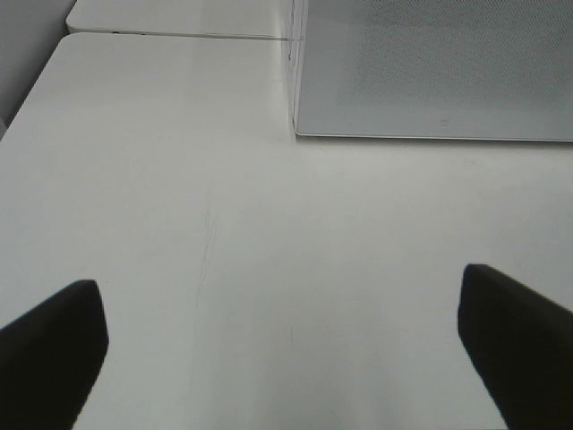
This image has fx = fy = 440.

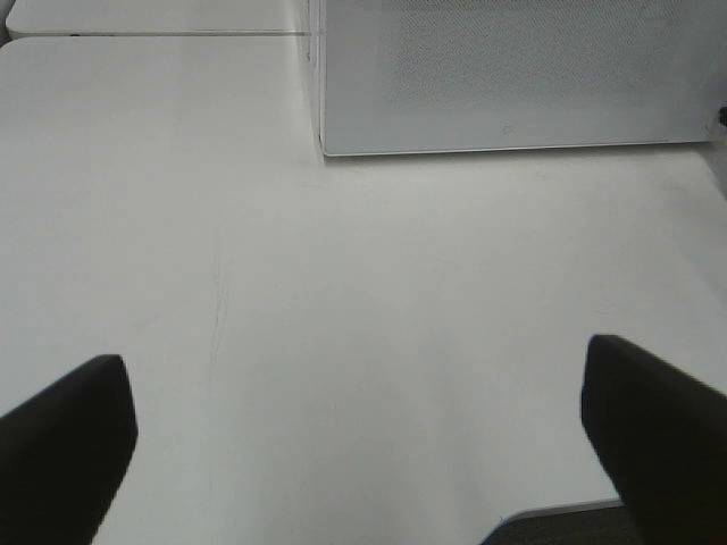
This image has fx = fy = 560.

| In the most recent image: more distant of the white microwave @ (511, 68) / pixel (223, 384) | The white microwave @ (511, 68) |
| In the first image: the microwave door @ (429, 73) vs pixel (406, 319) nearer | Pixel (406, 319) |
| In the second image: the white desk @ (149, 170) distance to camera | 512 millimeters |
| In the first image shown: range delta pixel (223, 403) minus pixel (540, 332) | 247 millimeters |
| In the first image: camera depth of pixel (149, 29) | 706 millimeters |
